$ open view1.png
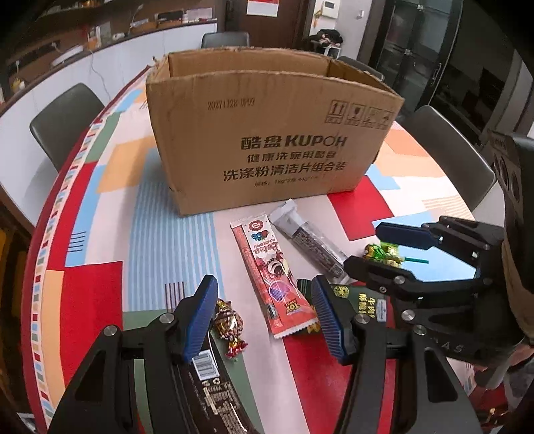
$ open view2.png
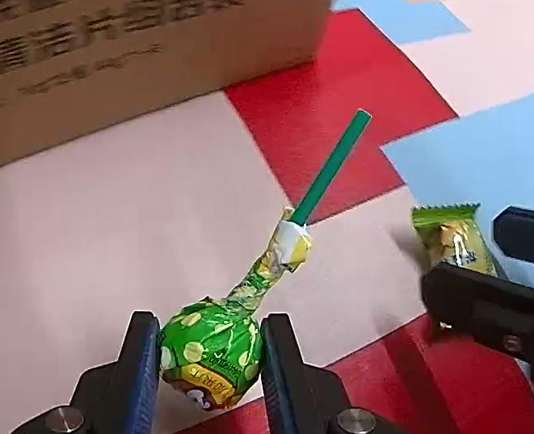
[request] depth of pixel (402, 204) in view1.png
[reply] 272 mm
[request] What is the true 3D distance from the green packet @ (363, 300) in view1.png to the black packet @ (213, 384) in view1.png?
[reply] 143 mm
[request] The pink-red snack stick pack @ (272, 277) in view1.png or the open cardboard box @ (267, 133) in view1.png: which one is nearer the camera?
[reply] the open cardboard box
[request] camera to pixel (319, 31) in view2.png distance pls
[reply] 202 mm
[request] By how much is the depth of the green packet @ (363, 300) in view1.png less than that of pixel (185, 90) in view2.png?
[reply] 32 mm
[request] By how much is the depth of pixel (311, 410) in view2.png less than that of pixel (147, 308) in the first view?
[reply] 73 mm
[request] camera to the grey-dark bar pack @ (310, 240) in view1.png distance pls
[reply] 202 mm
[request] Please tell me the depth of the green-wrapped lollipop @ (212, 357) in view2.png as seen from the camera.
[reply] 109 mm
